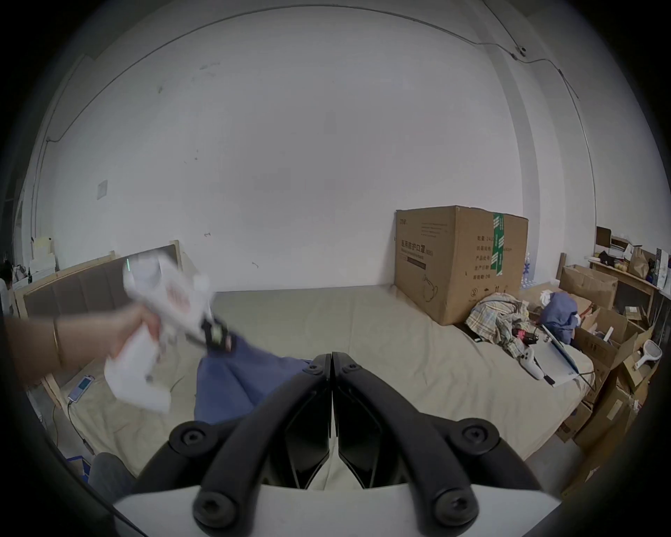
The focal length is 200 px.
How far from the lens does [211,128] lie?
97.6cm

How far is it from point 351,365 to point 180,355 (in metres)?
0.761

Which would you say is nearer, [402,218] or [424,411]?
[424,411]

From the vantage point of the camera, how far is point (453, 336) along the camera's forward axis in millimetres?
659

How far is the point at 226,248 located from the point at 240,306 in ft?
1.456

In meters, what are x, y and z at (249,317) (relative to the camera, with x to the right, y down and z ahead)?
(-0.405, 0.229, 0.860)

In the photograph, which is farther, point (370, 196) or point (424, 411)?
point (370, 196)

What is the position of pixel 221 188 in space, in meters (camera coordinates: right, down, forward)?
(-0.744, -0.522, 1.096)

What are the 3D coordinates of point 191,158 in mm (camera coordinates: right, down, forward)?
(-1009, -776, 1010)

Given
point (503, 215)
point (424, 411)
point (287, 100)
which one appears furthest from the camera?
point (287, 100)

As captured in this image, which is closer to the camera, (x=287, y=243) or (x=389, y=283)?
(x=287, y=243)

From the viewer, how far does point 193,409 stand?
33.0 cm

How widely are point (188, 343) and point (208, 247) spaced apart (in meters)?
0.776

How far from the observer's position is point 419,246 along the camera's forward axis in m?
0.960

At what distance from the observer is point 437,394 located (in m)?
0.404

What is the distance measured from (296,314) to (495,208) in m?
1.757

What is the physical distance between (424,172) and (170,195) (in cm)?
181.9

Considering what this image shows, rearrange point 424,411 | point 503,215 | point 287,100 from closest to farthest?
1. point 424,411
2. point 503,215
3. point 287,100

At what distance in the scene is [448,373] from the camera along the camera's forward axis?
470 millimetres

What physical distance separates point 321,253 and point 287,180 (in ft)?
1.691

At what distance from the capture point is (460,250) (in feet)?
2.224

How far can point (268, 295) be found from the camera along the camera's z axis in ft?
3.725

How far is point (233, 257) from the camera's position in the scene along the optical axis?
120.6cm
